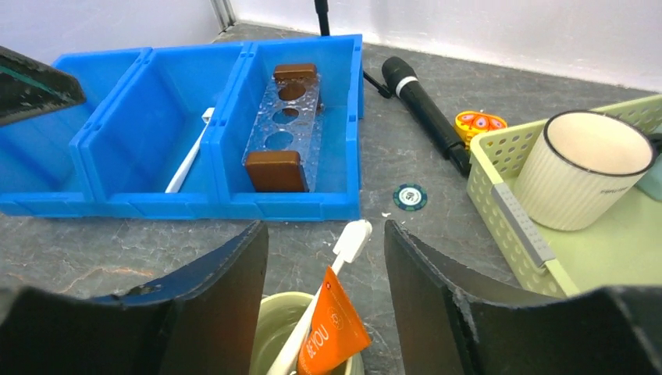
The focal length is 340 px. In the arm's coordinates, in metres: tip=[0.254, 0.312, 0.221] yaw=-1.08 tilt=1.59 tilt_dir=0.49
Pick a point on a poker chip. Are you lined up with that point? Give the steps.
Poker chip: pixel (410, 195)
Spot straight below the gripper: (336, 273)
Offset right in the image ≈ 0.075 m
Offset up in the image ≈ 0.175 m
Image right, in the arm's axes = (cos(yaw), sin(yaw)) = (cos(-1.08), sin(-1.08)) = (0.471, -0.882)
Image up, in the arm's axes = (-sin(yaw), cos(yaw)) = (0.882, 0.471)
Move = offset right × image right + offset up × image up = 0.075 × (0.471, -0.882) + 0.175 × (0.882, 0.471) = (0.190, 0.016) m
Target = tip + move = (0.254, 0.312) + (0.190, 0.016) = (0.444, 0.328) m
Length of the move = √(0.190² + 0.016²) = 0.191 m
Lined up (within 0.02 m)? 0.191 ≥ 0.02, so no
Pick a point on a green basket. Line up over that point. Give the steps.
Green basket: pixel (561, 273)
Spot straight below the gripper: (336, 273)
Offset right in the image ≈ 0.161 m
Offset up in the image ≈ 0.031 m
Image right, in the arm's axes = (cos(yaw), sin(yaw)) = (cos(-1.08), sin(-1.08)) = (0.471, -0.882)
Image up, in the arm's axes = (-sin(yaw), cos(yaw)) = (0.882, 0.471)
Move = offset right × image right + offset up × image up = 0.161 × (0.471, -0.882) + 0.031 × (0.882, 0.471) = (0.103, -0.127) m
Target = tip + move = (0.254, 0.312) + (0.103, -0.127) = (0.357, 0.185) m
Length of the move = √(0.103² + (-0.127)²) = 0.164 m
Lined up to begin with (within 0.02 m)? 0.164 ≥ 0.02, so no
